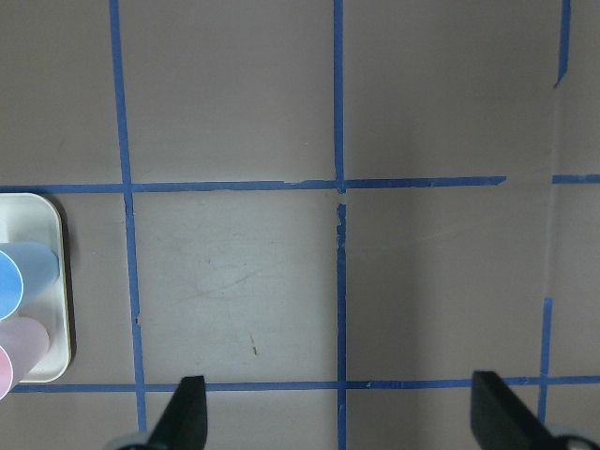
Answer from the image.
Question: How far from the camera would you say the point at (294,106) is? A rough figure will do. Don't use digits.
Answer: forty-eight centimetres

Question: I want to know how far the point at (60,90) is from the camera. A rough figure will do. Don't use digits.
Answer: forty-eight centimetres

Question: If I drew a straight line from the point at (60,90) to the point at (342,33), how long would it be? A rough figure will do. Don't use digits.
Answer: thirty-one centimetres

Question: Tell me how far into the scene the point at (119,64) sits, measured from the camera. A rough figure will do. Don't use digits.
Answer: forty-seven centimetres

